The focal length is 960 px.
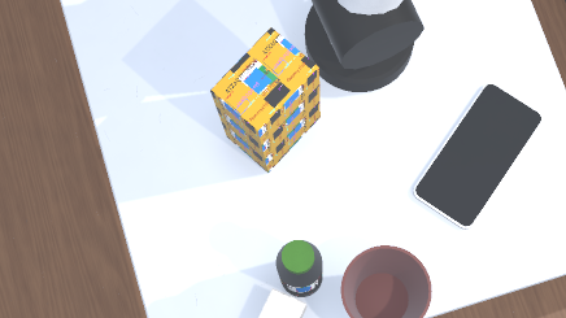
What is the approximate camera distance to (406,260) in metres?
0.94

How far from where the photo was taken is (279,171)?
3.385ft

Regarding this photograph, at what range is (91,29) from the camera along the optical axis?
1084 mm

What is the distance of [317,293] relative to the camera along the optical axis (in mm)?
996

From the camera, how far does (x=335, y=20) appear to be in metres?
0.94

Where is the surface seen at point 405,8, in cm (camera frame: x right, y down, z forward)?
(11.7, -14.4, 92.5)

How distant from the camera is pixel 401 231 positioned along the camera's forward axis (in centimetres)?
100.9

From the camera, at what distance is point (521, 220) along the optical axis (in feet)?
3.30

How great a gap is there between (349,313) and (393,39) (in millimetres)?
271

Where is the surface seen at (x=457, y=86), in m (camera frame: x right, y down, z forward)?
(0.190, -0.079, 1.048)

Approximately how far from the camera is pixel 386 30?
3.011 ft

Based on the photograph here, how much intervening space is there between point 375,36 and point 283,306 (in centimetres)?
28.0

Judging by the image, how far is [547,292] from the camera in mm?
1732

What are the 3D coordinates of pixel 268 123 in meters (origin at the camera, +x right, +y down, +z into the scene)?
(-0.014, -0.032, 0.890)
